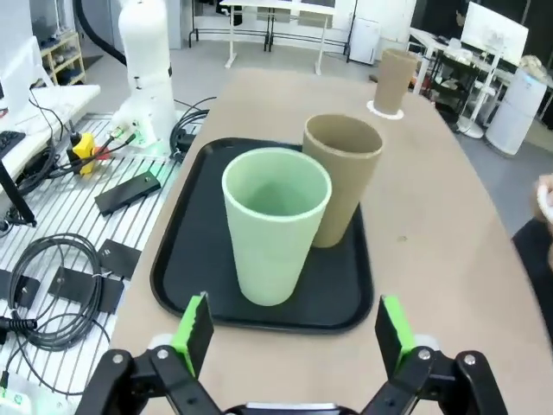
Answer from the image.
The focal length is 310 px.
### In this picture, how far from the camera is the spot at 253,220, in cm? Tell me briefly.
22.2 cm.

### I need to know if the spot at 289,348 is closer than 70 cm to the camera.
yes

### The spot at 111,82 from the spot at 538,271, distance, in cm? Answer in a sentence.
My estimate is 361.6 cm.

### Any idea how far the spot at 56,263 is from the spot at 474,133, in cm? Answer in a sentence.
My estimate is 332.6 cm.

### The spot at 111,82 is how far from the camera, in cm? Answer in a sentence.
It's roughly 277.4 cm from the lens.

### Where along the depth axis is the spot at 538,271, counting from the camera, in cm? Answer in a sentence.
The camera is 44.0 cm from the spot at 538,271.

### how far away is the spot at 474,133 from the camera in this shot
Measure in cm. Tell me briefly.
Approximately 258.6 cm.

